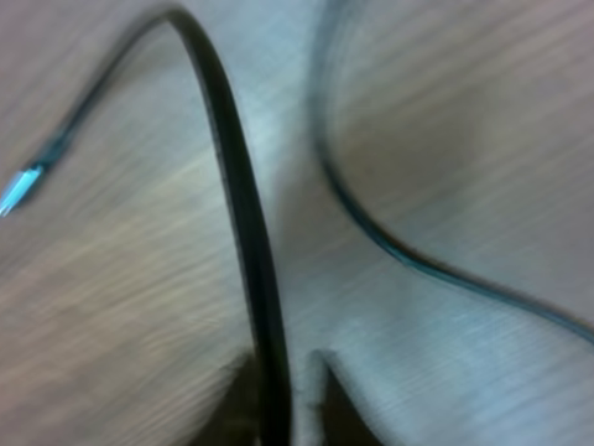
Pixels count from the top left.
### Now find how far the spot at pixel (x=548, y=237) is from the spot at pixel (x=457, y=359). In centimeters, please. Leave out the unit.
6.7

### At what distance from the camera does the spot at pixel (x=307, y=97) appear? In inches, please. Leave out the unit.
6.2

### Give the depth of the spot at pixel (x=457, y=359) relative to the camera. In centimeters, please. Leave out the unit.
18.4

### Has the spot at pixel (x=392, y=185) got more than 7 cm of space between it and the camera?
yes

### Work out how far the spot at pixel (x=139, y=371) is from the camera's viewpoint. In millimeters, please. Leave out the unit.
199

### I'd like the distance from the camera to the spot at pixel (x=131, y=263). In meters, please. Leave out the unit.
0.183

